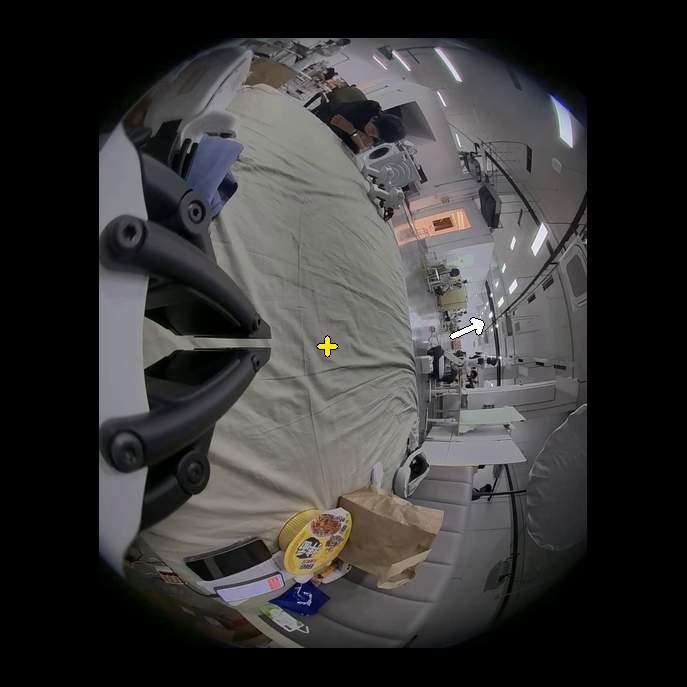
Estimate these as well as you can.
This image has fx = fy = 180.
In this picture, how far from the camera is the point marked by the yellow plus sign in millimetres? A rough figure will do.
366 millimetres.
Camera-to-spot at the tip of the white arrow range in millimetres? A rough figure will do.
5344 millimetres.
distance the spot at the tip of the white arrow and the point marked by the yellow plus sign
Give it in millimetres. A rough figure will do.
7163 millimetres.
